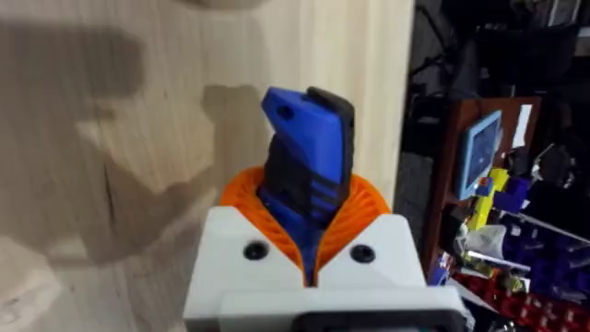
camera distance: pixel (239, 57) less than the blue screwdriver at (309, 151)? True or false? false
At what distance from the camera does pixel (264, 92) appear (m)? approx. 0.286 m
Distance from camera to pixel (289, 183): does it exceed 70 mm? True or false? true
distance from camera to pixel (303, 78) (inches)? approx. 12.6 in
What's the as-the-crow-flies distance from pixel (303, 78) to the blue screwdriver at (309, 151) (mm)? approx. 188 mm
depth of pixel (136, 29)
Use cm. approx. 19.8 cm
